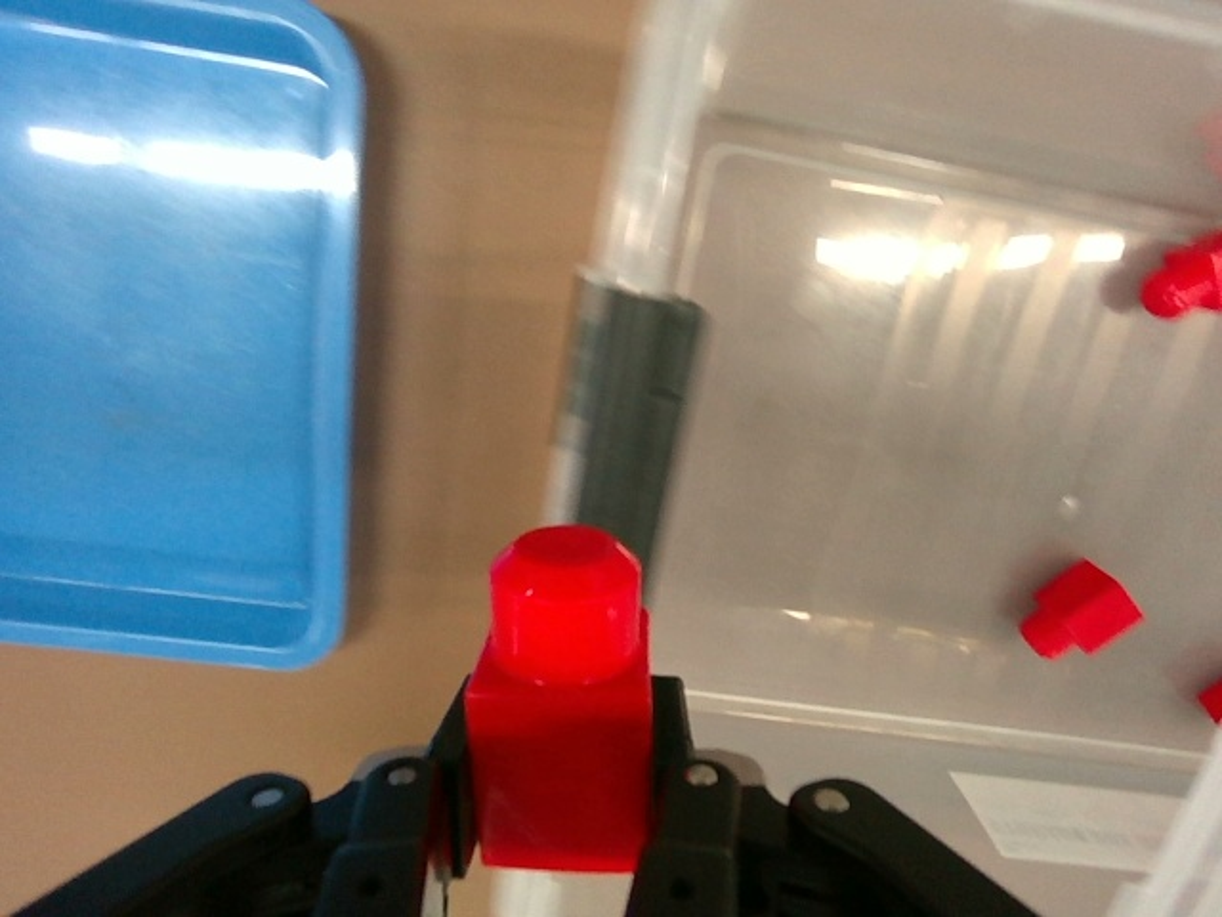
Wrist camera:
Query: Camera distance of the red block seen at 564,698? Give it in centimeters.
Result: 12.4 centimeters.
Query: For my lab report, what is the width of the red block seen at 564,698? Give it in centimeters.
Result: 3.2 centimeters.
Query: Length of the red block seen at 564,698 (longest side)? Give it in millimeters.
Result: 60 millimeters.
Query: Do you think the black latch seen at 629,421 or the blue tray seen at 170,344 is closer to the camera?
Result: The black latch.
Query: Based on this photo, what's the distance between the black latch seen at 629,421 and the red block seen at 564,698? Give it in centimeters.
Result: 11.7 centimeters.
